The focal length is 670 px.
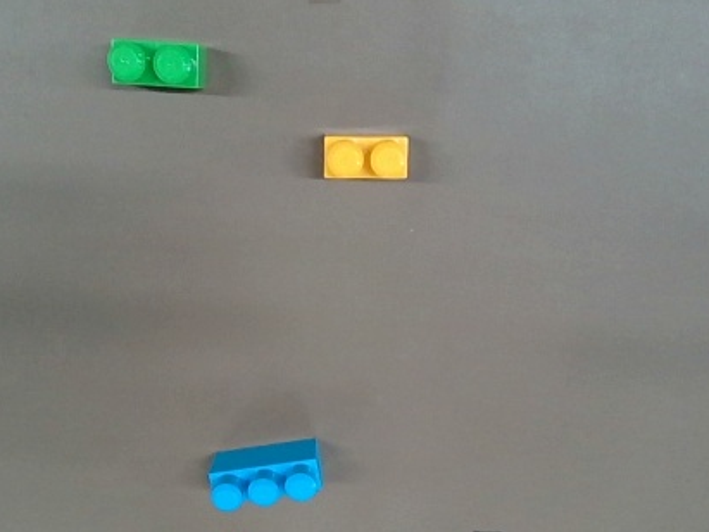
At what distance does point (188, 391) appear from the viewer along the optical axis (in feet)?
1.912

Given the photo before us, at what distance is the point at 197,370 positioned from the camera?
22.76 inches

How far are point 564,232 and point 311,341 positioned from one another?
0.231m

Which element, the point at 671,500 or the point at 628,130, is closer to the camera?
the point at 628,130

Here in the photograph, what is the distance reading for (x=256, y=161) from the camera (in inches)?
21.10

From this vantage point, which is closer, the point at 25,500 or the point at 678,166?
the point at 678,166

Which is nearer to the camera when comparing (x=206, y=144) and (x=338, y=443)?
(x=206, y=144)

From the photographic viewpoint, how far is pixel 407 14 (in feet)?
1.687

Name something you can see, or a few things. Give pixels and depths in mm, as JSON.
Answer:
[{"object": "green two-stud brick", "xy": [156, 63], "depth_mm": 466}, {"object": "yellow block", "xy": [366, 158], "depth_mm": 504}, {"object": "blue three-stud brick", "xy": [264, 474], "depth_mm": 567}]

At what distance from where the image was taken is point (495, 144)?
21.34 inches

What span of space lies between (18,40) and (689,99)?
1.713ft

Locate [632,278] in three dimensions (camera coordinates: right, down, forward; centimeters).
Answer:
(23.3, 1.1, 57.5)

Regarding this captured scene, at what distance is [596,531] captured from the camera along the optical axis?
2.091ft

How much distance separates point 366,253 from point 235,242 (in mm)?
109

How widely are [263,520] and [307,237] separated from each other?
27.7cm

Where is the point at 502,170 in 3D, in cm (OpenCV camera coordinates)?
(11.8, -7.6, 54.7)

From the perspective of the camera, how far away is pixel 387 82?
1.725ft

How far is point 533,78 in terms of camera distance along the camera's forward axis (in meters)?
0.531
